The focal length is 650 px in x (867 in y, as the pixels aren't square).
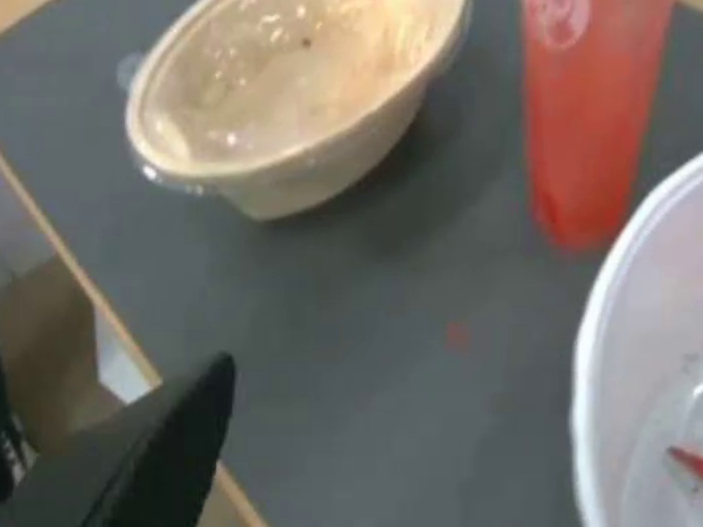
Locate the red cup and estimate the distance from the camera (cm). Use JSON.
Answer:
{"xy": [593, 47], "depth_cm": 26.8}

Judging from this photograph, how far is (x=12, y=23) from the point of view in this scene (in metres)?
0.59

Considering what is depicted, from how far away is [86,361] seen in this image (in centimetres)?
145.7

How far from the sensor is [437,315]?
356 millimetres

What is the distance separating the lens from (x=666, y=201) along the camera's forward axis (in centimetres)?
24.8

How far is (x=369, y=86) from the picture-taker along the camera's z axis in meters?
0.44

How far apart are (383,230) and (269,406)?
0.346 feet

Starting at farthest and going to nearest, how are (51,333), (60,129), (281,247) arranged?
(51,333), (60,129), (281,247)

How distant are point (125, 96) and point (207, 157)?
6.87 inches

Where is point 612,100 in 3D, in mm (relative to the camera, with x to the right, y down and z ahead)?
(119, -56, 284)

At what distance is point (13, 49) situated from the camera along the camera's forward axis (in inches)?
22.36

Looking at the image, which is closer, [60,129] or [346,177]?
[346,177]

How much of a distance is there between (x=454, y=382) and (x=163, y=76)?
222 mm

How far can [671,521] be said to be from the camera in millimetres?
272

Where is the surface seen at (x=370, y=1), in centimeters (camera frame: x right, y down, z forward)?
(1.4, -13.3, 44.6)

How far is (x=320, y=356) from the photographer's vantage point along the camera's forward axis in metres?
0.36

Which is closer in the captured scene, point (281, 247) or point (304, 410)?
point (304, 410)

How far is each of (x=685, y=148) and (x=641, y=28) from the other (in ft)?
0.48
